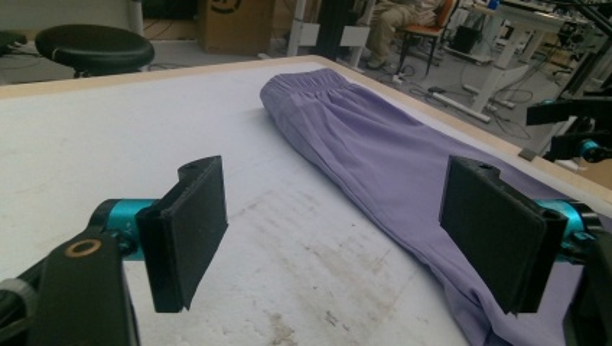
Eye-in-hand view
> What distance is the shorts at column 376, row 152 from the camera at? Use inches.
12.6 in
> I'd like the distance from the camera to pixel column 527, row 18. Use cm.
101.5 cm
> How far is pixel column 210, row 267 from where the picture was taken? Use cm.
19.1 cm
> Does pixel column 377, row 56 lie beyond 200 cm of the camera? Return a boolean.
True
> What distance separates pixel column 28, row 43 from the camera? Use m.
1.847 m
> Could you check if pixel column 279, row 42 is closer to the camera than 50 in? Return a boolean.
False
